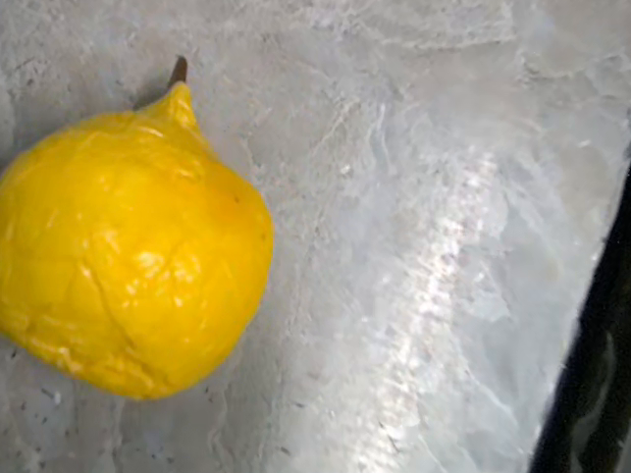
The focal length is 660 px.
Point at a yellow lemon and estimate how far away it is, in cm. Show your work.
Pixel: (124, 235)
Opposite edges: (1, 331), (250, 184)
Apparent span = √((250 - 1)² + (331 - 184)²) = 289 px
Actual span ≈ 4.9 cm
Depth = focal length × actual span / apparent span = 660 × 4.9 / 289 = 11.2 cm
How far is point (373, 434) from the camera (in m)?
0.156
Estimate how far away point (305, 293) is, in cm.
15.7
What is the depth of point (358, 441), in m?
0.156
